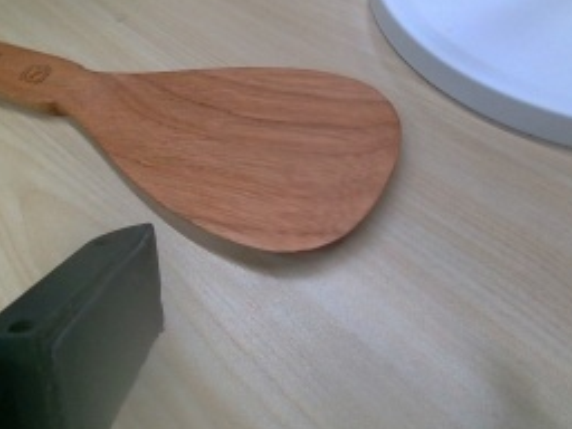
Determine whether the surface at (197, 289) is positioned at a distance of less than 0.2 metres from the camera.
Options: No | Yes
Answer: Yes
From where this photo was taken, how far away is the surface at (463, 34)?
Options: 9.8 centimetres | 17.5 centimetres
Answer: 17.5 centimetres
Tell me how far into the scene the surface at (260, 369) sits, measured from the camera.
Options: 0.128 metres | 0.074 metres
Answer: 0.128 metres
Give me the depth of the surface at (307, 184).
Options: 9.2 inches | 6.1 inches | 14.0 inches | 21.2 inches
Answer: 6.1 inches
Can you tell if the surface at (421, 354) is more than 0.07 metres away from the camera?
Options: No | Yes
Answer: Yes
